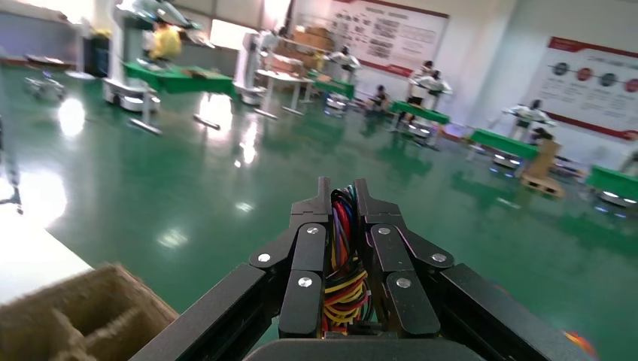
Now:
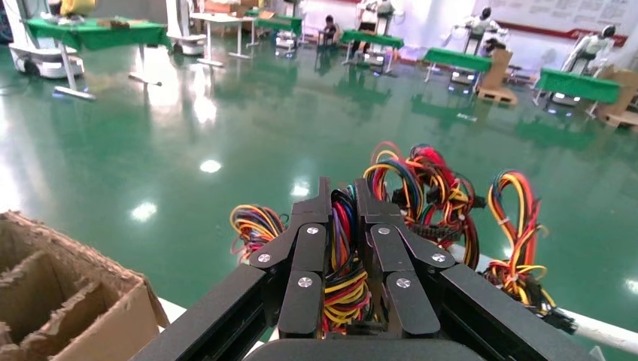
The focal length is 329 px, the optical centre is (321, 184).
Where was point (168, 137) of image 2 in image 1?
[217, 178]
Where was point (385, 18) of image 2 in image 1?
[434, 95]
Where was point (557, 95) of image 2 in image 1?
[607, 193]
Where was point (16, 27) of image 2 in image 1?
[114, 66]
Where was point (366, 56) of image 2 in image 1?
[411, 126]
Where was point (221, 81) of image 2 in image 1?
[272, 131]
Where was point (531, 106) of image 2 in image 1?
[578, 200]
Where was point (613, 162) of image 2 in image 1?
out of view
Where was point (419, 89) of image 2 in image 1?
[460, 165]
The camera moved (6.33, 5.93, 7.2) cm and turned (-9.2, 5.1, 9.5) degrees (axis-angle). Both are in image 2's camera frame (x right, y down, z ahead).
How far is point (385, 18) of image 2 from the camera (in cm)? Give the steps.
Match in image 1: (434, 95)
Lens distortion: small
With the camera's turn undone = (434, 95) rotated by (9.2, -5.1, -9.5) degrees = (387, 22)
Disparity in y = 22 - 18 = 4 px, too small to triangulate
Estimated depth ~ 701.6 cm
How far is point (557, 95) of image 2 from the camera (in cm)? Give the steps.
Match in image 1: (607, 193)
Lens distortion: small
With the camera's turn undone = (607, 193) rotated by (9.2, -5.1, -9.5) degrees = (558, 98)
Disparity in y = 98 - 95 = 3 px, too small to triangulate
Estimated depth ~ 601.3 cm
